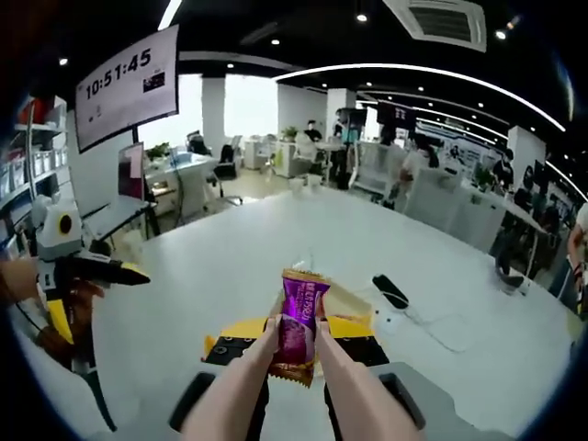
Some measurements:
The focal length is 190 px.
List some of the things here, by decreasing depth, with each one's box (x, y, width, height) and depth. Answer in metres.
- white office chair: [257, 134, 20, 47], 4.223 m
- green potted plant: [282, 126, 17, 16], 3.805 m
- white office chair: [294, 131, 24, 33], 3.280 m
- black office chair: [209, 144, 34, 62], 2.158 m
- large display screen: [377, 103, 39, 28], 2.077 m
- green potted plant: [146, 142, 24, 19], 1.995 m
- white office chair: [349, 142, 56, 56], 1.846 m
- white office chair: [403, 169, 59, 63], 0.754 m
- beige shallow box: [270, 278, 102, 49], 0.393 m

